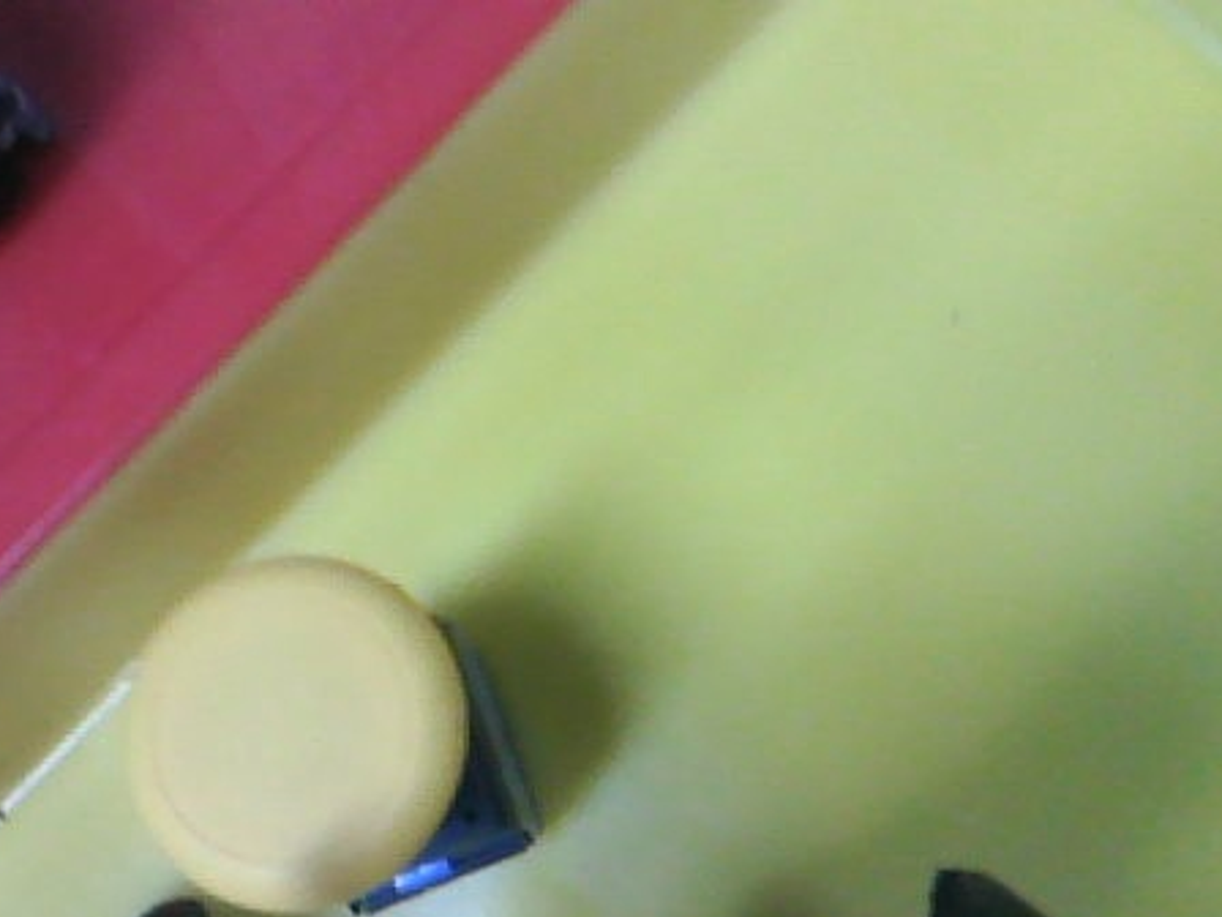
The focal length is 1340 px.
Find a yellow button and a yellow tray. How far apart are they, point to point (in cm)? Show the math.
Yellow button: pixel (298, 702), depth ≈ 14.6 cm
Yellow tray: pixel (890, 410), depth ≈ 21.9 cm
Gap across the image ≈ 9.3 cm
Depth gap = 21.9 − 14.6 = 7.3 cm
Straight-line distance = √(gap across the image² + depth gap²) = √(9.3² + 7.3²) = 11.8 cm
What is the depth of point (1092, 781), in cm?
20.5
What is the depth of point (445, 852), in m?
0.183
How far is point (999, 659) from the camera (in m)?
0.210
